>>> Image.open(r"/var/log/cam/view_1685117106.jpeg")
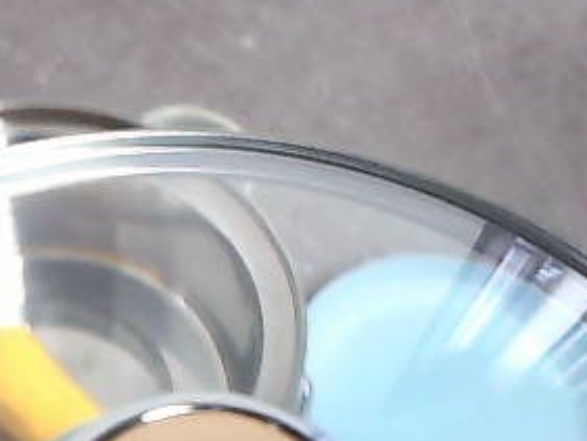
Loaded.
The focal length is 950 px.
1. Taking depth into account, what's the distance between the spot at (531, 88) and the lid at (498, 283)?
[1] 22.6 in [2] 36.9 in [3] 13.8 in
1
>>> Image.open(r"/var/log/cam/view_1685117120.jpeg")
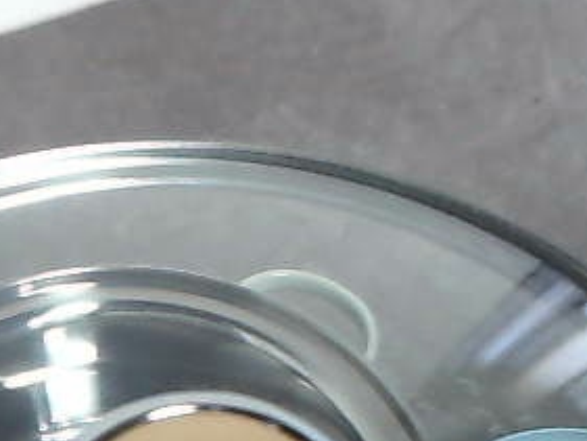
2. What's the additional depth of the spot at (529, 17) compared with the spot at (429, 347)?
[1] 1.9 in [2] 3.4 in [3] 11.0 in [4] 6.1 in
3
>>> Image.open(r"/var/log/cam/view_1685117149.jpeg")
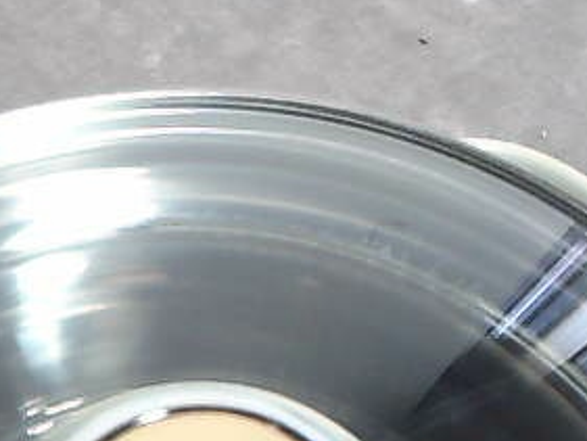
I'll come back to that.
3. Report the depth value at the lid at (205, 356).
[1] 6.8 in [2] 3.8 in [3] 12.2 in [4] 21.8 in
1
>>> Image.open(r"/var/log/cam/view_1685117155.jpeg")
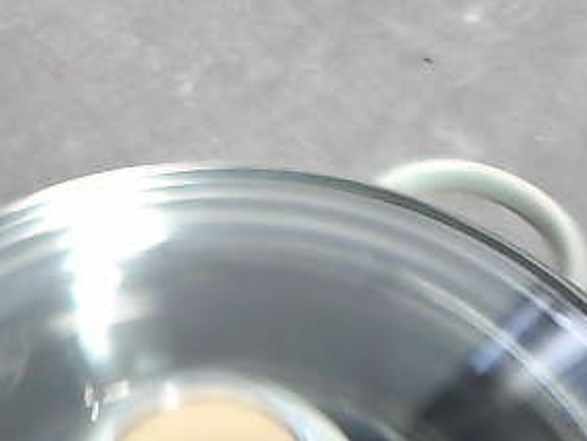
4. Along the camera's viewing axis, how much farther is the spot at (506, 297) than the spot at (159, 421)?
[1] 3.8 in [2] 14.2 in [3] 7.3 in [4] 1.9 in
1
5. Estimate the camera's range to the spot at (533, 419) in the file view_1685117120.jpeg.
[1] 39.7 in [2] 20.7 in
2
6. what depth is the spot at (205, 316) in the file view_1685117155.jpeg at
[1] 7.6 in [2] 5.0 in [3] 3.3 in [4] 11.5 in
4
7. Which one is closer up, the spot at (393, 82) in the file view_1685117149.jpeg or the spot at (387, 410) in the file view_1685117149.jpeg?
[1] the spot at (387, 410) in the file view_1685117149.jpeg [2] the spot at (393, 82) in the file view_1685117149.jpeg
1
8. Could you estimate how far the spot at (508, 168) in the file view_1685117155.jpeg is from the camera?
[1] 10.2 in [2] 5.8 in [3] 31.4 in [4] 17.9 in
4
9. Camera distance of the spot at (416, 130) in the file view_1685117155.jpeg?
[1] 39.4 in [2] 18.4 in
2
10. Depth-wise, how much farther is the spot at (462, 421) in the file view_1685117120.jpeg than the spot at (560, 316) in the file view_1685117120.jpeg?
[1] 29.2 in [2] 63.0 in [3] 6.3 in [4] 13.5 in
4
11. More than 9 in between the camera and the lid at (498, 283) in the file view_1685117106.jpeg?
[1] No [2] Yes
1
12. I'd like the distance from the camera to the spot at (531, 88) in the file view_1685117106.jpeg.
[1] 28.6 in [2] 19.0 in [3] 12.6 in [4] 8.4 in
1
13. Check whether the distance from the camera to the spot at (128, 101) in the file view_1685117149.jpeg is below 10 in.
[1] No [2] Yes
2
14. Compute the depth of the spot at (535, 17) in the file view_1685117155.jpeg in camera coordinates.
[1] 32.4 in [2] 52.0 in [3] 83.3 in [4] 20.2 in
4
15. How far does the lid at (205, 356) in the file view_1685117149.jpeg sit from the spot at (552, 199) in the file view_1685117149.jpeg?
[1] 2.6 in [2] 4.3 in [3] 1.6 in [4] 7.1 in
1
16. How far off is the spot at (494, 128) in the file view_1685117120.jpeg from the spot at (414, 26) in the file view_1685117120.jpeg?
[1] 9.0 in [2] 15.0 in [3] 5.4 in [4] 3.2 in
3
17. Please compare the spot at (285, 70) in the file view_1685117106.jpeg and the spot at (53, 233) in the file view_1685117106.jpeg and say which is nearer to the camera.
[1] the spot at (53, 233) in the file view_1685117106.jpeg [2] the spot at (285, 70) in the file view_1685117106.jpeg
1
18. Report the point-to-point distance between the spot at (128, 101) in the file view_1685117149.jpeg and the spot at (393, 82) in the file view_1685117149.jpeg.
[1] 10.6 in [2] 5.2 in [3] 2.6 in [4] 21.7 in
1
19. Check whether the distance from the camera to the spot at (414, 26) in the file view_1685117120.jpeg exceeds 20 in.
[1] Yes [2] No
1
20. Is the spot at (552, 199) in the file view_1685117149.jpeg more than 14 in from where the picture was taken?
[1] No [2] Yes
1
